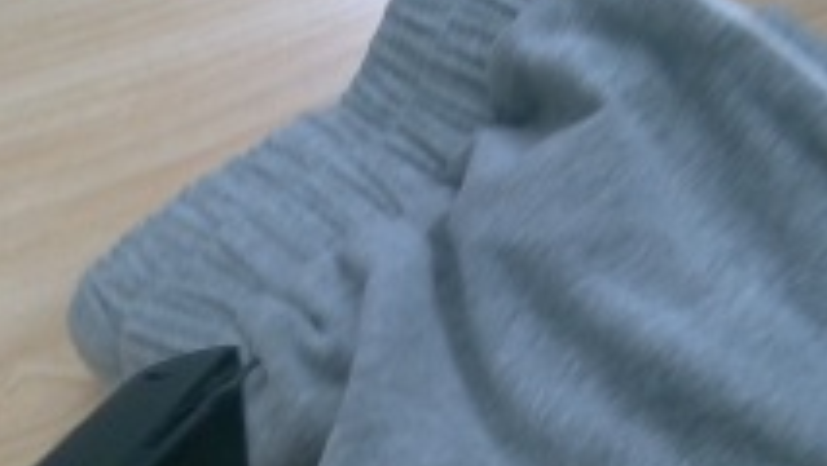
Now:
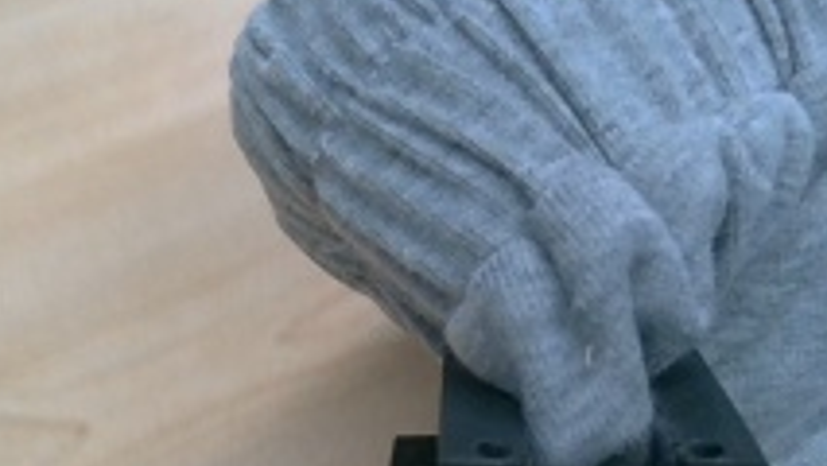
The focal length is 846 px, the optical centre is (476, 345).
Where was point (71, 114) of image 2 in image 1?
[96, 150]
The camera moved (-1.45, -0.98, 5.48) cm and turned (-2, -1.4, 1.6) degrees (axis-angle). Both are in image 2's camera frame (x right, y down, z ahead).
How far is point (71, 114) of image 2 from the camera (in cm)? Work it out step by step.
In image 1: (96, 150)
Lens distortion: small
With the camera's turn undone = (96, 150) rotated by (2, 1.4, -1.6) degrees = (112, 131)
Parallax in x = 112 - 71 = 41 px
Pixels from centre = 112 - 476 = -364 px
Depth = (focal length * move right - pixels from centre * move ahead) / parallax = (846 * (-1.45) - (-364) * 5.48) / 41 = (-1226.7 - (-1994.72)) / 41 = 768.02 / 41 = 18.7 cm
